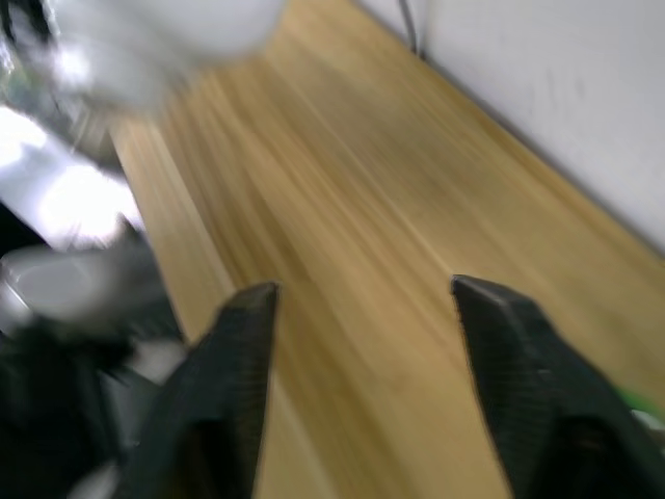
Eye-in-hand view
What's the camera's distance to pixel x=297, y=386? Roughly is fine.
26 centimetres.

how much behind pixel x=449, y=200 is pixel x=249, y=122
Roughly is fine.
9 centimetres.

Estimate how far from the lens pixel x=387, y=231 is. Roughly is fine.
29 centimetres.

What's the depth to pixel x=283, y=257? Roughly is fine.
30 centimetres.

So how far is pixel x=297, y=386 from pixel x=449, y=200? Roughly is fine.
16 centimetres.

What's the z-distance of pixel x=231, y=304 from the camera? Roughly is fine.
8 centimetres.

